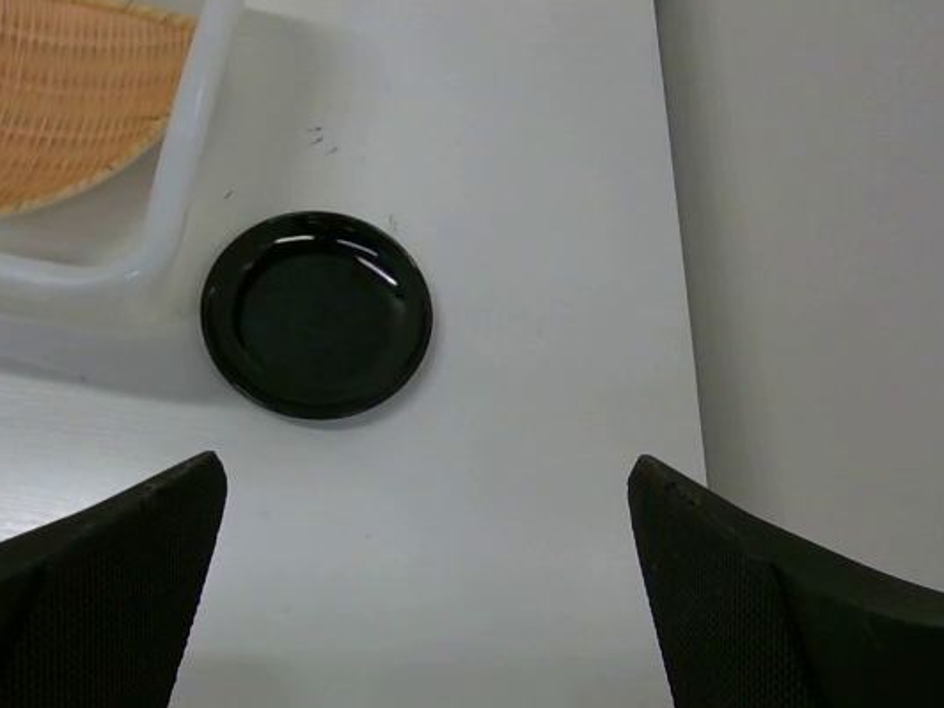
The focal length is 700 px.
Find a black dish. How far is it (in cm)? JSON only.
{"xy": [316, 304], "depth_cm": 46.2}
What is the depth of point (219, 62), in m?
0.377
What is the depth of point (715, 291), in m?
0.524
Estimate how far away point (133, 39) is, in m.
0.479
